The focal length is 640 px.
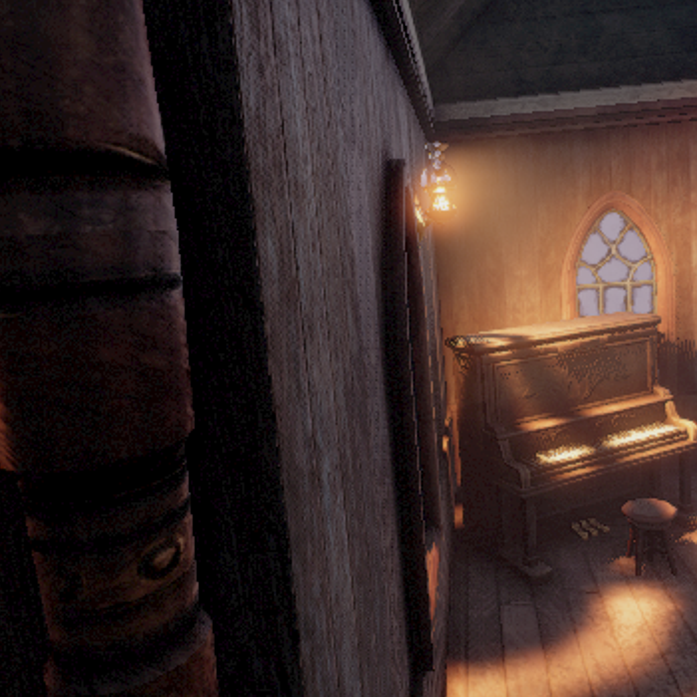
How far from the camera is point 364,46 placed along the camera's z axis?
2.46 meters

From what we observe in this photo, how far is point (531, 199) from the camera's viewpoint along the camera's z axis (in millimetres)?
6609

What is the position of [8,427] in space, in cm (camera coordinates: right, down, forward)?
(-40, 9, 81)

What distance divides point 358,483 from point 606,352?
14.2ft

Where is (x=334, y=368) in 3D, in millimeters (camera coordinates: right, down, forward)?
(-27, 47, 1598)

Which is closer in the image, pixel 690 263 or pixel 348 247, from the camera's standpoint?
pixel 348 247

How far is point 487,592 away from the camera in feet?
16.0

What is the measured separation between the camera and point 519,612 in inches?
178

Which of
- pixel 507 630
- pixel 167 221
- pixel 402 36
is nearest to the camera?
pixel 167 221

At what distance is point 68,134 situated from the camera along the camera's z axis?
2.46 ft

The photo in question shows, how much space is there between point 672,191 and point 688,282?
3.24ft

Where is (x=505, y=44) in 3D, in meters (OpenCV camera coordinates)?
(1.67, -3.21, 6.44)

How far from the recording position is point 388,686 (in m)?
2.09

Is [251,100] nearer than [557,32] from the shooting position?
Yes

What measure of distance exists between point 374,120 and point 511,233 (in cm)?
444

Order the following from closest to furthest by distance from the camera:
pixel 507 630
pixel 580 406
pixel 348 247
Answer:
pixel 348 247, pixel 507 630, pixel 580 406

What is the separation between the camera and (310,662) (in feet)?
4.09

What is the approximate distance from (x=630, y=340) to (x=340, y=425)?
470 cm

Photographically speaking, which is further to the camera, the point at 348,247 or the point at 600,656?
the point at 600,656

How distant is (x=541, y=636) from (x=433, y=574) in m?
1.52

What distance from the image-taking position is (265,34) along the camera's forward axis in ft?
3.91

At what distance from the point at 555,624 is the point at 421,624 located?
210cm

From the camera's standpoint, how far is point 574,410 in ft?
17.7
